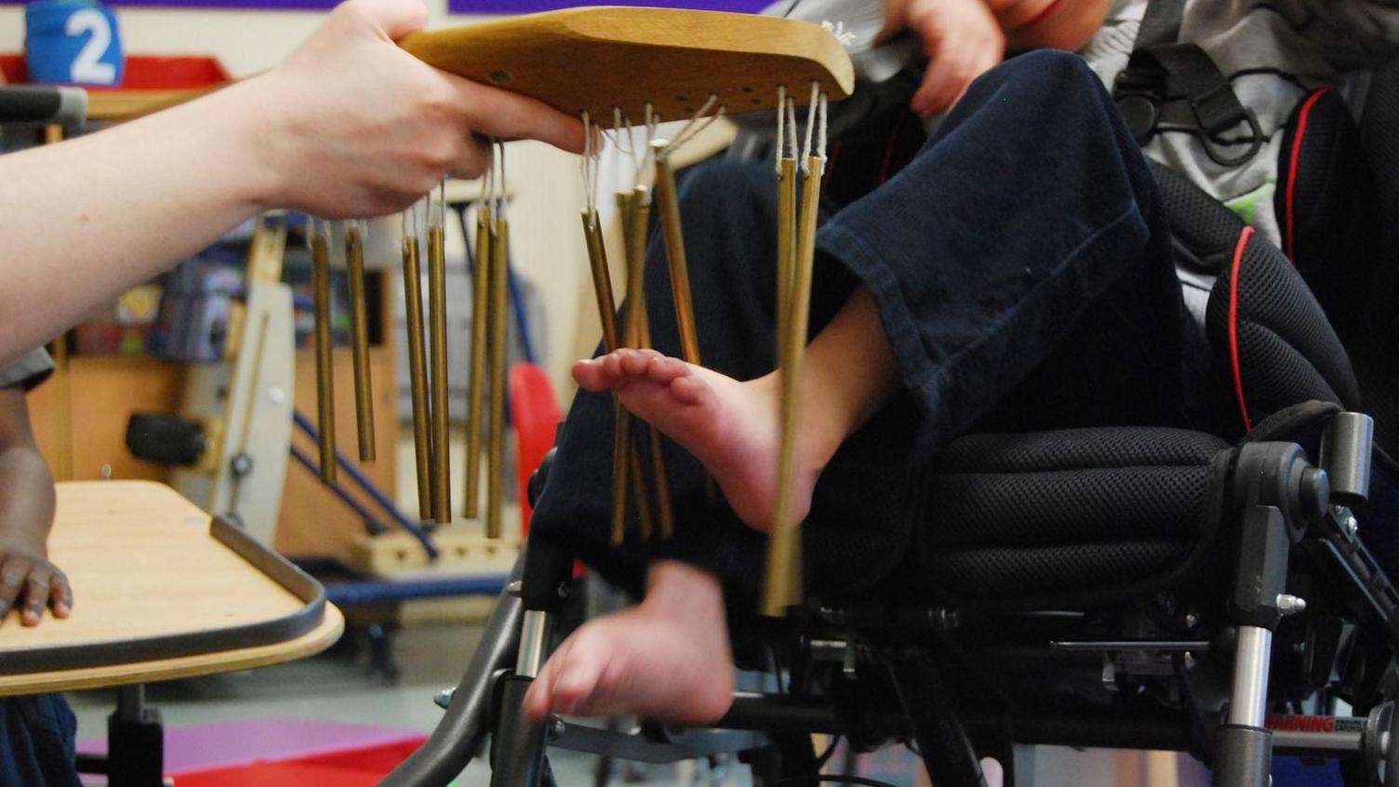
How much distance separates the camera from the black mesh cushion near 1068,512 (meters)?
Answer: I'd say 1.45 m.
